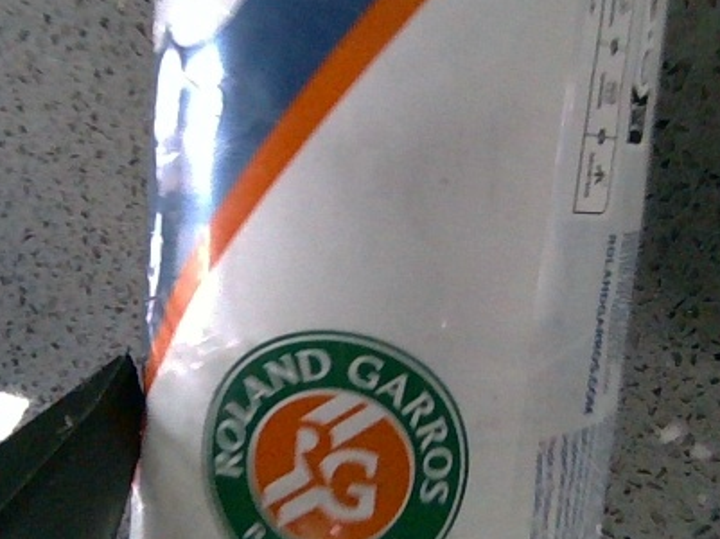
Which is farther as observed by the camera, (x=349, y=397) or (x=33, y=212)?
(x=33, y=212)

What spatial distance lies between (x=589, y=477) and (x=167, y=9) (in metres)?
0.078

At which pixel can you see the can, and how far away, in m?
(403, 141), 0.075 m

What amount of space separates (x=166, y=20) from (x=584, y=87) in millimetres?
49

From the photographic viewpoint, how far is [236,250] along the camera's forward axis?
0.263ft

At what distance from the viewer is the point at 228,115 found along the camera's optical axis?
0.078 metres

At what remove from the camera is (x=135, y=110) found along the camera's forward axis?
0.168 metres

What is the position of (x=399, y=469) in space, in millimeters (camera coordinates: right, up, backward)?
(4, -22, -80)

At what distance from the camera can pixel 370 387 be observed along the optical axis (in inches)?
3.10

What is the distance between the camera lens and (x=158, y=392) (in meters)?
0.088

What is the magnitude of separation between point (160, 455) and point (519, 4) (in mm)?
66

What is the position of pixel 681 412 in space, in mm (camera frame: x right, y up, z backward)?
(61, -27, -137)

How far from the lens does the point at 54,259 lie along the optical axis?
0.595ft

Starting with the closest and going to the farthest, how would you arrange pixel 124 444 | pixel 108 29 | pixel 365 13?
pixel 365 13
pixel 124 444
pixel 108 29

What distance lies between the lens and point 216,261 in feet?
0.266

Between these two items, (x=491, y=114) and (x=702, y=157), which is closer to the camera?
(x=491, y=114)

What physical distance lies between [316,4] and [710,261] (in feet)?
0.312

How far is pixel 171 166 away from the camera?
0.084 meters
